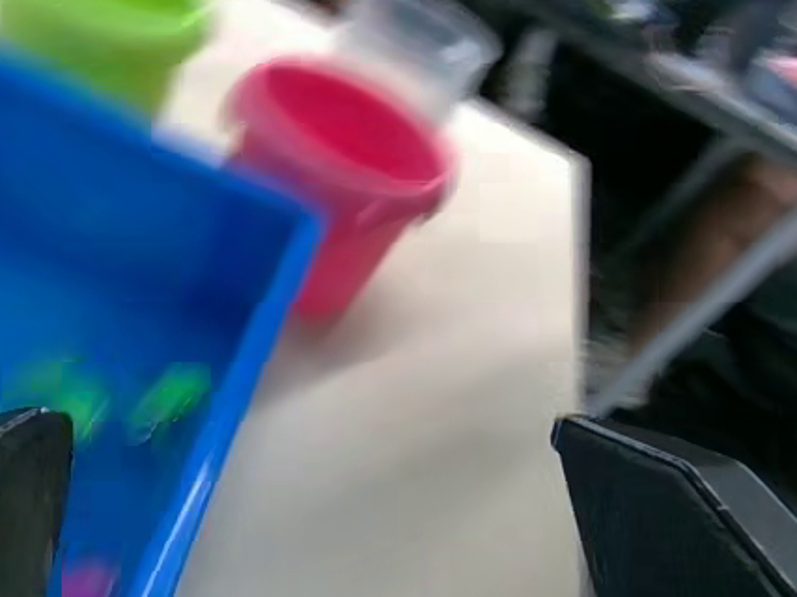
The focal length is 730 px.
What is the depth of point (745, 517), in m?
0.066
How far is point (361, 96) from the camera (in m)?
0.401
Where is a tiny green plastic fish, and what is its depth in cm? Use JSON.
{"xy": [178, 392], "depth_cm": 29.1}
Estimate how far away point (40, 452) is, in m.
0.083
